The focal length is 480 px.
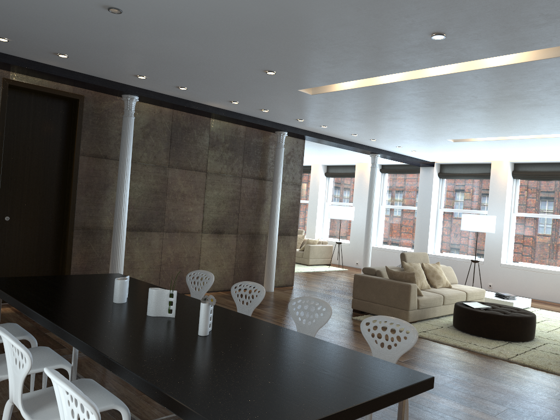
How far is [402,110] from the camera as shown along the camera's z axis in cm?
674

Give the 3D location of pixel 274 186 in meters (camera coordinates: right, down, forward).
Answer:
(-0.10, -0.43, 8.76)

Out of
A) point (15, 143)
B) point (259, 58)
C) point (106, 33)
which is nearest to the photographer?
point (106, 33)

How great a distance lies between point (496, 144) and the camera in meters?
8.83

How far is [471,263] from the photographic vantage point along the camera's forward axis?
37.8ft

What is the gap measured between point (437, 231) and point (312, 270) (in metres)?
3.39

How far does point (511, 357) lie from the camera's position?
18.1ft

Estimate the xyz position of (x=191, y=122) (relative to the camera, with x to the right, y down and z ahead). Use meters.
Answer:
(-1.41, -1.39, 7.75)

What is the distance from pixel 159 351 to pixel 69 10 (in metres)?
3.08

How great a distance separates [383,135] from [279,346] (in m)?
6.86

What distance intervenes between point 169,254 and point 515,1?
19.2 feet

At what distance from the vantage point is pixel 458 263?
1175cm

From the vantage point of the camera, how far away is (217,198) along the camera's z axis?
818 cm

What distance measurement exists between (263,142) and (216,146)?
1.07 m

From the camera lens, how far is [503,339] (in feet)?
20.6

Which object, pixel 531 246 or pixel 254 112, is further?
pixel 531 246

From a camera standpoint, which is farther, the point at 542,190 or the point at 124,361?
the point at 542,190

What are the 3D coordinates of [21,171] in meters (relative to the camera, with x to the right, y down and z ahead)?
(-3.34, -0.50, 6.27)

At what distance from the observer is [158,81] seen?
6.21 metres

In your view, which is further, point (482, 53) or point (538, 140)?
point (538, 140)

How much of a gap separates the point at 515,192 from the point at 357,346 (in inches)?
299

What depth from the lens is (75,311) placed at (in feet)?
10.2

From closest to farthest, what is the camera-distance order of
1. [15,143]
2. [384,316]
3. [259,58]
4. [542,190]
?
[384,316] → [259,58] → [15,143] → [542,190]
